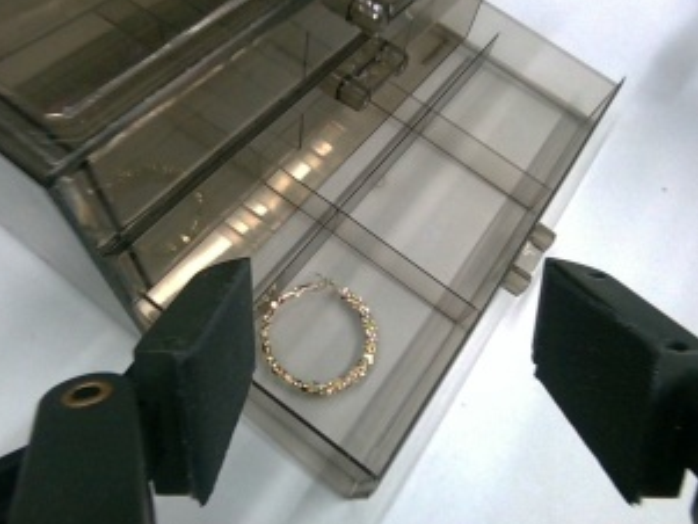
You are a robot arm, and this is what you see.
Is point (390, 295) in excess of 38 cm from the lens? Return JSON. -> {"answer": false}
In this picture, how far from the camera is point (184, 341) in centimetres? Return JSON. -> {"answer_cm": 6.9}
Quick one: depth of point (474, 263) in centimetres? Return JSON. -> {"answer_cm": 22.1}
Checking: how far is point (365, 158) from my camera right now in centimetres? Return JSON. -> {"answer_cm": 23.7}
